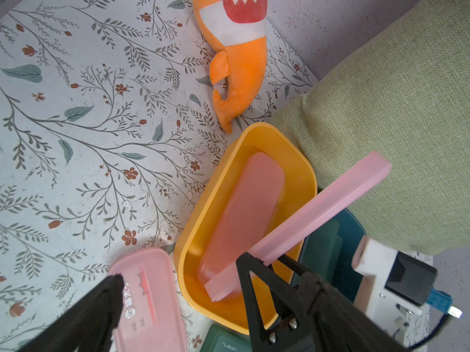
1. Should the jaws be shifted right to match up with the yellow tub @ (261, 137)? Answer yes or no.
yes
2. Along the line the hand is pointing, how far ahead of the fingertips does the yellow tub lie?
around 22.8 cm
